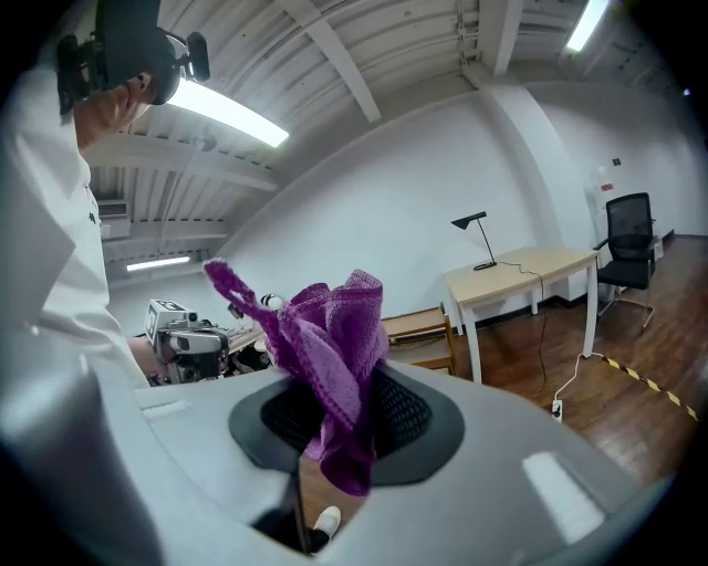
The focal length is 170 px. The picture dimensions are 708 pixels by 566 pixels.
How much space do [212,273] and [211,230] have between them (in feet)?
12.936

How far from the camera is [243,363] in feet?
7.030

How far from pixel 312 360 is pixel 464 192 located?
1.979 metres

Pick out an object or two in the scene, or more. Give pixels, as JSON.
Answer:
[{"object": "cloth", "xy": [331, 348]}, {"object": "shelf", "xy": [422, 333]}]

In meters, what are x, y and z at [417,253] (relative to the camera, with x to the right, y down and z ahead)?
(0.707, -0.274, 1.728)

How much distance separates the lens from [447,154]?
136.6cm

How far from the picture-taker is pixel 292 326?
0.228 feet

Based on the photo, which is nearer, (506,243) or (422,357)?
(422,357)

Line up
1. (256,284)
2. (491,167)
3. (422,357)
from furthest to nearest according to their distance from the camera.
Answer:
(256,284), (491,167), (422,357)

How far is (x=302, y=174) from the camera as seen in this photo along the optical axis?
1.982 m

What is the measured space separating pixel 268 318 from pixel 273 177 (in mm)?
2850

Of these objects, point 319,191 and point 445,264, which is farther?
point 319,191

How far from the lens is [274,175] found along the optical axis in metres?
2.182

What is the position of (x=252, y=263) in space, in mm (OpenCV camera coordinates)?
(-1964, -301, 2991)

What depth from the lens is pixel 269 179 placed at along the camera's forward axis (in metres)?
2.075

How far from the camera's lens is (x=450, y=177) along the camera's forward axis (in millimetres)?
1414

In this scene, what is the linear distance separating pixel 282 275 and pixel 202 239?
2565mm

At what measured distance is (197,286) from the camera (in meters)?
3.365
